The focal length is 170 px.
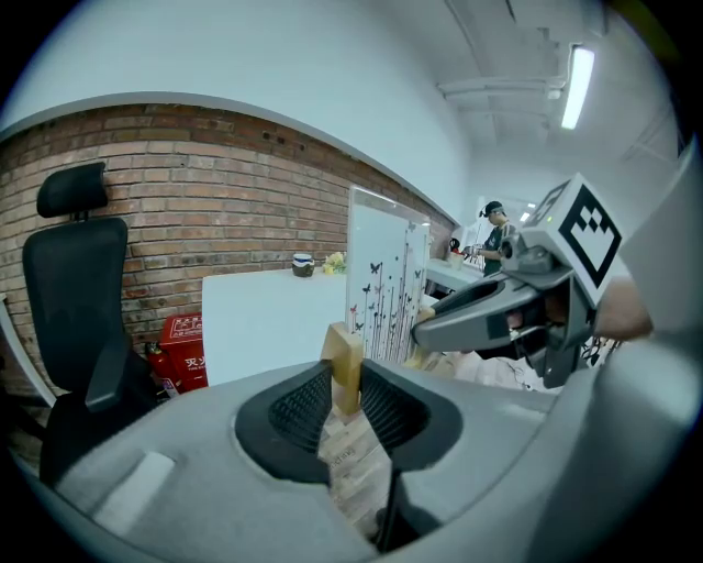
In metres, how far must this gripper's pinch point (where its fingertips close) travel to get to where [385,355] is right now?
0.027

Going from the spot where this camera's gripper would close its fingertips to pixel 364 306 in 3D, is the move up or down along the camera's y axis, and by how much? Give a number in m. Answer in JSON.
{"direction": "up", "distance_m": 0.035}

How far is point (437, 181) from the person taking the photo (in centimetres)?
152.4

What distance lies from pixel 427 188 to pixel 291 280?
1533 millimetres

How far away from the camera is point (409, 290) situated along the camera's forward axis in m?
0.129

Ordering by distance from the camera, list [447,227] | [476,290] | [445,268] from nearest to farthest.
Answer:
[476,290]
[445,268]
[447,227]

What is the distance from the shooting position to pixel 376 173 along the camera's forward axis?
1.096 meters

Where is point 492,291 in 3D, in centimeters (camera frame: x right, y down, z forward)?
(14.0, 1.2, 13.3)

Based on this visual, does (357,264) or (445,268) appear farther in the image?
(445,268)

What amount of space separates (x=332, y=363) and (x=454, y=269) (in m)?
1.961

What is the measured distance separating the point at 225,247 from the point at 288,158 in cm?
52.5

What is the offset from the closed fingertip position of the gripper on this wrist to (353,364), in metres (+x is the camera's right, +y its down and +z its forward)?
(-0.006, 0.002, -0.008)

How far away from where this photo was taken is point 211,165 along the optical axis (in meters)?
0.484

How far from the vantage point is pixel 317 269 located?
83.5cm

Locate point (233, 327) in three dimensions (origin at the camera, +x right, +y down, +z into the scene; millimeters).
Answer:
(-261, 107, 320)

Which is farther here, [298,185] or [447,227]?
[447,227]

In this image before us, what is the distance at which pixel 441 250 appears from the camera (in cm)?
252.0

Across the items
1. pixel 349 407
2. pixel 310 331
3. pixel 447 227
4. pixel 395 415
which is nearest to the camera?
pixel 395 415

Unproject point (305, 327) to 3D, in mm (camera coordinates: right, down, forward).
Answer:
(-104, 113, 377)

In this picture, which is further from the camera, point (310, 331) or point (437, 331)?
point (310, 331)

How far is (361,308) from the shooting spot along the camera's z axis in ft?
0.363

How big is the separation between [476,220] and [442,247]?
106.7cm

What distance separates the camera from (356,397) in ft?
0.340

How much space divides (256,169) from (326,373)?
0.866 metres

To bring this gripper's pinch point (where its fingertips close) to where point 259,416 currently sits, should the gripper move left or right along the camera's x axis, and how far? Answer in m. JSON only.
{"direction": "left", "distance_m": 0.042}

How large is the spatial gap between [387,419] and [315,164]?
3.378 ft

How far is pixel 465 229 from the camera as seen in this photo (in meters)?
2.643
